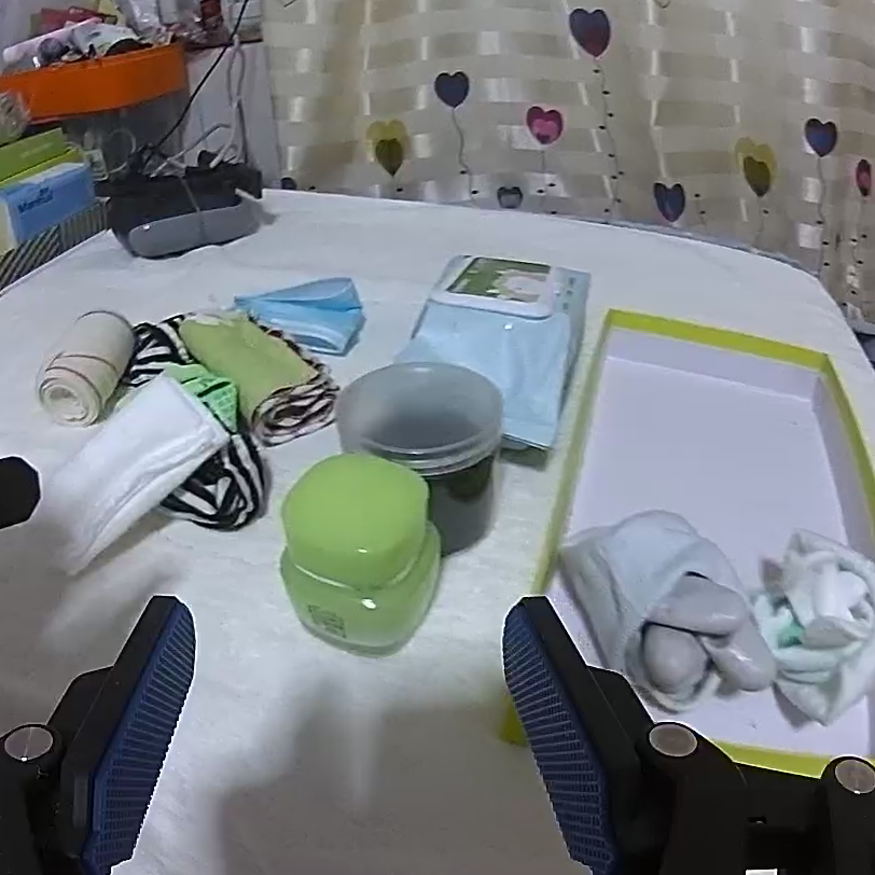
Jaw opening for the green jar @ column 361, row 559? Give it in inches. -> around 2.2 inches
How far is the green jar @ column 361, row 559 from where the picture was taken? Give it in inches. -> around 8.3 inches
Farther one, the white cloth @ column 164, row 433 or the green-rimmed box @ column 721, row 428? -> the green-rimmed box
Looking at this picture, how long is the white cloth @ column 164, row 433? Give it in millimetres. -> around 85 millimetres
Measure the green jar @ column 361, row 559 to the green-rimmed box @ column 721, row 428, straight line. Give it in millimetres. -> around 244 millimetres
